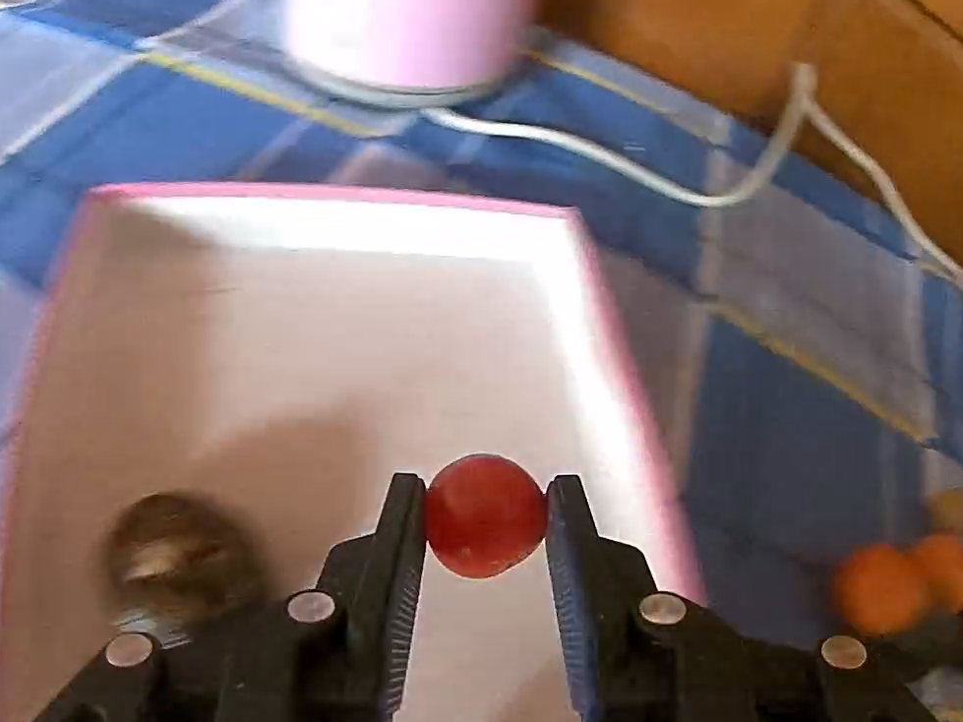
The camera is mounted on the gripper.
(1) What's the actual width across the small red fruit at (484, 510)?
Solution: 2.3 centimeters.
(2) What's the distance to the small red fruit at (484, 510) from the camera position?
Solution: 10.4 centimeters.
